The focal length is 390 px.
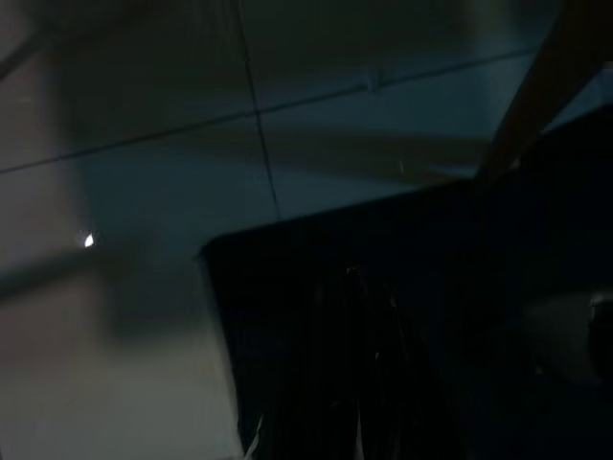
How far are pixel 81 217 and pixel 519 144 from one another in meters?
0.71

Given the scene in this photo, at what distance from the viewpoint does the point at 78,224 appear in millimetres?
708

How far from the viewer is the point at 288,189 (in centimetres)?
69.4

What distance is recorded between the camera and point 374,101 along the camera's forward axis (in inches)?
27.41

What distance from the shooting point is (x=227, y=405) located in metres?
0.69

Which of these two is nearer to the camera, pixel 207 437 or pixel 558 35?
pixel 558 35

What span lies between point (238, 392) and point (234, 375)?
0.03 m

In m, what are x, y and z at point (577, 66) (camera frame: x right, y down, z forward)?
(0.198, -0.120, 0.289)

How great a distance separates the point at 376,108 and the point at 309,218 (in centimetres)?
23.0

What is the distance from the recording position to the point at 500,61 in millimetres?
693

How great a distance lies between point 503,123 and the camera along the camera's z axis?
44.9cm

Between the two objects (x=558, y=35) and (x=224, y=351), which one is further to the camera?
(x=224, y=351)

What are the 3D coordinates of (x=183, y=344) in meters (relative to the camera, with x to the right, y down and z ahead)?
(-0.228, 0.208, 0.695)

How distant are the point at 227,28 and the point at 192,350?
0.59m

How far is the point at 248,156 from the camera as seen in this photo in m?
0.70

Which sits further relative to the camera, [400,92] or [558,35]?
[400,92]

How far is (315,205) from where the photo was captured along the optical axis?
0.69 metres

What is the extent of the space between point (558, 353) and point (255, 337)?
0.52 metres

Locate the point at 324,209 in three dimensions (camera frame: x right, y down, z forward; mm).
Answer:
(24, -33, 693)

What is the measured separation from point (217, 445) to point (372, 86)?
2.288 ft

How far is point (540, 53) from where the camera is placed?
1.046 ft
